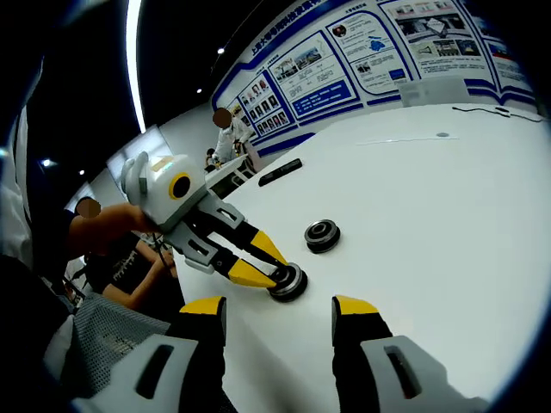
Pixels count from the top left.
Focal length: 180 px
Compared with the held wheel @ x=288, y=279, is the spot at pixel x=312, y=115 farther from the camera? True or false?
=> true
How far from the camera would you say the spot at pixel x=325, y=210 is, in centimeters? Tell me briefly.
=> Seen from the camera, the spot at pixel x=325, y=210 lies at a depth of 28.5 centimeters.
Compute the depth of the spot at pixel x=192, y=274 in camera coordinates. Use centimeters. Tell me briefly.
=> Looking through the camera, the spot at pixel x=192, y=274 is about 31.7 centimeters away.
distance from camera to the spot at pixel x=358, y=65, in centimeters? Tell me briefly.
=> The camera sees the spot at pixel x=358, y=65 at a depth of 137.3 centimeters.
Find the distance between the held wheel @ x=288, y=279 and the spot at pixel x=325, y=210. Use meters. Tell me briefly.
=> The distance separating the held wheel @ x=288, y=279 and the spot at pixel x=325, y=210 is roughly 0.146 meters.
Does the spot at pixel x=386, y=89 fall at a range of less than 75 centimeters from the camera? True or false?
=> false
